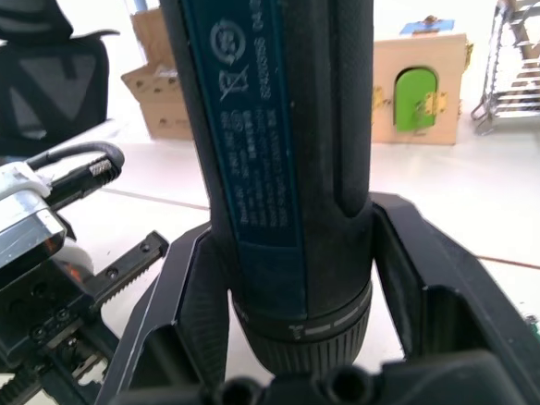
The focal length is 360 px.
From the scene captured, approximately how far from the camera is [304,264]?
74mm

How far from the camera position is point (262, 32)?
0.055m

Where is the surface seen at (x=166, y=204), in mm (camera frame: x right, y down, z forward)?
(-106, 3, 371)

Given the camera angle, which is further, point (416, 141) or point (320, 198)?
point (416, 141)

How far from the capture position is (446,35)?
36.5cm

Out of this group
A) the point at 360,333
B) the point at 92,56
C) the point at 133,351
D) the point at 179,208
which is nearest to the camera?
the point at 133,351

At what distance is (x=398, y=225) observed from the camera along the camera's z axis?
7.5 cm

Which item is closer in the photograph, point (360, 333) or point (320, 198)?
point (320, 198)

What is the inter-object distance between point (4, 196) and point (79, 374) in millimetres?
74

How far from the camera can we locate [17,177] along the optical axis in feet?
0.402

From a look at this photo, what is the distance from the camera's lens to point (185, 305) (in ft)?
0.215

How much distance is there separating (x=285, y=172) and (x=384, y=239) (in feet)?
0.097

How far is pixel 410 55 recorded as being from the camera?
378 mm

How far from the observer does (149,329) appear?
61 mm

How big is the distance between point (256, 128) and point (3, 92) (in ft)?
4.512

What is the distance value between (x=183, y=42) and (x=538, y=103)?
17.64 inches

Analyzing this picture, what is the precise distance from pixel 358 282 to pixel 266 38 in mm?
56

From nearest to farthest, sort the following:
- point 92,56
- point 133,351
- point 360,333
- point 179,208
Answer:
1. point 133,351
2. point 360,333
3. point 179,208
4. point 92,56

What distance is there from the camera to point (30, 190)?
0.124 m

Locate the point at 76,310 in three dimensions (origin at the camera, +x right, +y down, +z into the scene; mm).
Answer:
(-74, 41, 136)

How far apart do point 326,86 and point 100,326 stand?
13.7 cm

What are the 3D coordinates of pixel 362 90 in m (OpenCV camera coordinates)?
(0.017, -0.020, 0.065)
